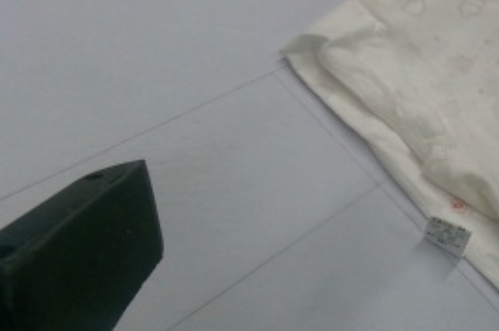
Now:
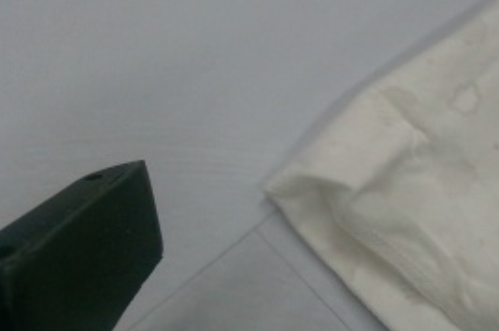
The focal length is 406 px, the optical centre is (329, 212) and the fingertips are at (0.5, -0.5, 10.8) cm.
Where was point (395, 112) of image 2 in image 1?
[365, 10]
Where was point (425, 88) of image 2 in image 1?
out of view
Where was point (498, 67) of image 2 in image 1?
out of view
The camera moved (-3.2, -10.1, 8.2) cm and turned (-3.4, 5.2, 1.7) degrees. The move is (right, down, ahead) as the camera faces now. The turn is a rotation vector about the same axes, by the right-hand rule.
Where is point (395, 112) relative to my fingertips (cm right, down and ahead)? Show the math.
Match in image 1: (365, 10)
Lens distortion: small
With the camera's turn undone = (365, 10) rotated by (3.4, -5.2, -1.7) degrees = (322, -21)
Shift in y = -21 − 112 = -133 px
Pixels from centre = -21 − 212 = -233 px
Depth = (focal length × move down − pixels from centre × move ahead) / shift = (406 × (-10.1) − (-233) × 8.2) / (-133) = (-4100.6 − (-1910.6)) / (-133) = -2190 / (-133) = 16.5 cm
Right of the camera = (x − centre x) × depth / focal length = (395 − 329) × 16.5 / 406 = 2.7 cm
Down from the camera = (y − centre y) × depth / focal length = (112 − 212) × 16.5 / 406 = -4.1 cm
Offset = (right, down, depth) − fingertips = (2.7, -4.1, 16.5) − (0.5, -0.5, 10.8) = (2.2, -3.6, 5.7) cm
Between the fingers? no
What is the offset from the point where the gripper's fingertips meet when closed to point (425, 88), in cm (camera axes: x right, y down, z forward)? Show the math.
Match in image 1: out of view, so can't triangulate
Depth ≈ 17.3 cm
Right of the camera = (x − centre x) × depth / focal length = (425 − 329) × 17.3 / 406 = 4.1 cm
Down from the camera = (y − centre y) × depth / focal length = (88 − 212) × 17.3 / 406 = -5.3 cm
Offset = (right, down, depth) − fingertips = (4.1, -5.3, 17.3) − (0.5, -0.5, 10.8) = (3.6, -4.8, 6.5) cm
Between the fingers? no
